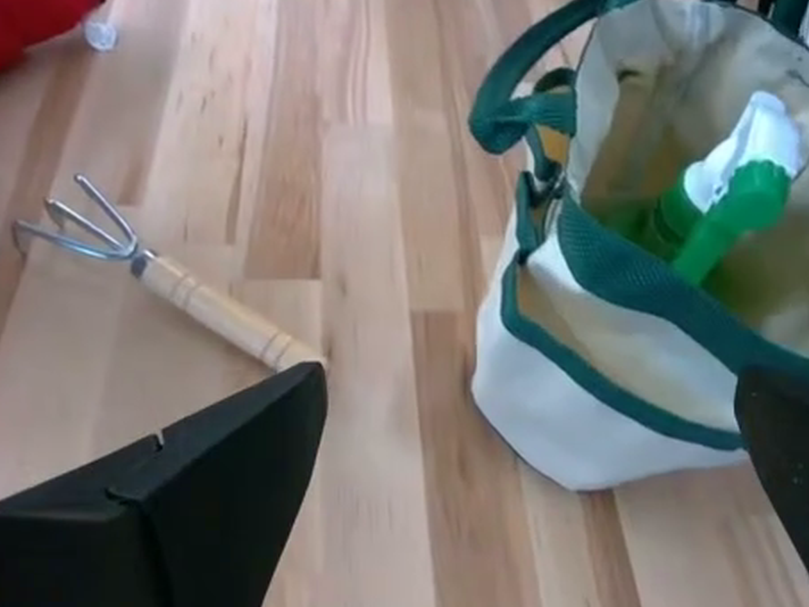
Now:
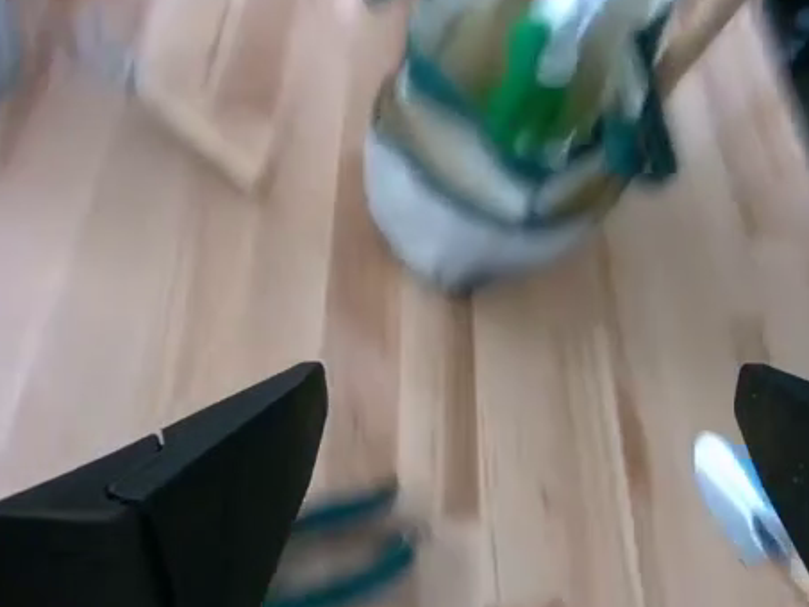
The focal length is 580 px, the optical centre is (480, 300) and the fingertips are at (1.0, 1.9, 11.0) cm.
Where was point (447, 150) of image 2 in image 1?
[627, 349]
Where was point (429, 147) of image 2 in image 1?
[599, 346]
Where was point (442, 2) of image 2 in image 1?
[584, 142]
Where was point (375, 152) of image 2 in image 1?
[504, 343]
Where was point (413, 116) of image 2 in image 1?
[568, 308]
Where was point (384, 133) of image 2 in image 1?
[519, 321]
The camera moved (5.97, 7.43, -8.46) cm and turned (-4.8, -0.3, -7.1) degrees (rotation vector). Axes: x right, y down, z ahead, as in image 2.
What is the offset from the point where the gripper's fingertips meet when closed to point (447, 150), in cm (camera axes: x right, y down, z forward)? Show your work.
Same point in image 1: (627, 349)
Lens distortion: small
Corrected for the turn = (627, 349) rotated by (4.8, 0.3, 7.1) degrees = (625, 318)
Shift in x = 625 − 447 = 178 px
Pixels from centre = 625 − 480 = 145 px
Depth = (focal length × move right − pixels from centre × move ahead) ÷ shift = (580 × 5.97 − 145 × (-8.46)) ÷ 178 = (3462.6 − (-1226.7)) ÷ 178 = 4689.3 ÷ 178 = 26.3 cm
Right of the camera = (x − centre x) × depth ÷ focal length = (447 − 480) × 26.3 ÷ 580 = -1.5 cm
Down from the camera = (y − centre y) × depth ÷ focal length = (150 − 300) × 26.3 ÷ 580 = -6.8 cm
Offset = (right, down, depth) − fingertips = (-1.5, -6.8, 26.3) − (1.0, 1.9, 11.0) = (-2.5, -8.7, 15.3) cm
Would closing now pinch that exact spot? no
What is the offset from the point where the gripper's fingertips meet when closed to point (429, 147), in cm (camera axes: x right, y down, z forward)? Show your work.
Same point in image 1: (599, 346)
Lens distortion: small
Corrected for the turn = (599, 346) rotated by (4.8, 0.3, 7.1) degrees = (598, 312)
Shift in x = 598 − 429 = 169 px
Pixels from centre = 598 − 480 = 118 px
Depth = (focal length × move right − pixels from centre × move ahead) ÷ shift = (580 × 5.97 − 118 × (-8.46)) ÷ 169 = (3462.6 − (-998.28)) ÷ 169 = 4460.88 ÷ 169 = 26.4 cm
Right of the camera = (x − centre x) × depth ÷ focal length = (429 − 480) × 26.4 ÷ 580 = -2.3 cm
Down from the camera = (y − centre y) × depth ÷ focal length = (147 − 300) × 26.4 ÷ 580 = -7.0 cm
Offset = (right, down, depth) − fingertips = (-2.3, -7.0, 26.4) − (1.0, 1.9, 11.0) = (-3.3, -8.9, 15.4) cm
Would closing now pinch that exact spot? no
